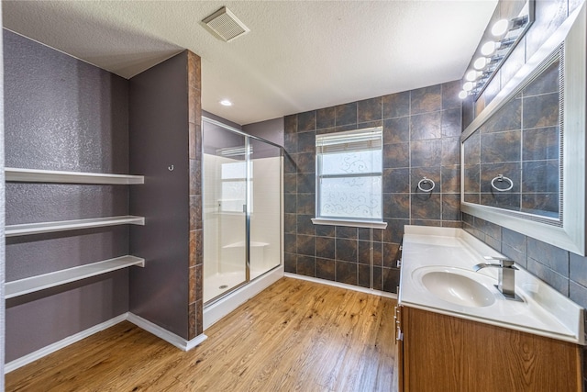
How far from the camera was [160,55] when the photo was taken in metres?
1.81

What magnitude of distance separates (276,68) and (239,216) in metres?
1.84

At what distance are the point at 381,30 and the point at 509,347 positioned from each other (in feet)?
6.21

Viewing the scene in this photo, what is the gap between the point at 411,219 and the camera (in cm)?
246

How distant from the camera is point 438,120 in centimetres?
233

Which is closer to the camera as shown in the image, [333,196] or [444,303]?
[444,303]

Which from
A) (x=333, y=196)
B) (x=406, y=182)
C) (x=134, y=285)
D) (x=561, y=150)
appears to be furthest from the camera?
(x=333, y=196)

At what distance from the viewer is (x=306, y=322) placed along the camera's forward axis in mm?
2094

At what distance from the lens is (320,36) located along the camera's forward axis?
1.60 meters

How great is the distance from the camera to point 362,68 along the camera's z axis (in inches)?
79.3

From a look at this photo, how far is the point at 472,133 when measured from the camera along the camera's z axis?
1863 millimetres

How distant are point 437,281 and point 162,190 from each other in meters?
2.19

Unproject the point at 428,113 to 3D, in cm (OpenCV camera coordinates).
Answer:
(148, -90, 237)

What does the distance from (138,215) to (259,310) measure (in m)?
1.54

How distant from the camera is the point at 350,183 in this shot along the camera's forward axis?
2.84 m

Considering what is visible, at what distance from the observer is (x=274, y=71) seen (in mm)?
2057

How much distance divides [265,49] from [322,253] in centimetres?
241

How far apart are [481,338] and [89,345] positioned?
8.72 feet

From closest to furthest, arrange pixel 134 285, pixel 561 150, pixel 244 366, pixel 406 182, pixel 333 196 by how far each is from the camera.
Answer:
pixel 561 150 < pixel 244 366 < pixel 134 285 < pixel 406 182 < pixel 333 196

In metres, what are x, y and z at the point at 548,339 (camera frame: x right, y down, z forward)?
(0.90, 0.50, 0.76)

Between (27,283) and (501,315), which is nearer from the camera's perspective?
(501,315)

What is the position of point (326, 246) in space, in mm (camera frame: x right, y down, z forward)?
(456, 687, 2953)

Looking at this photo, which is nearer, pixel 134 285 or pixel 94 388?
pixel 94 388
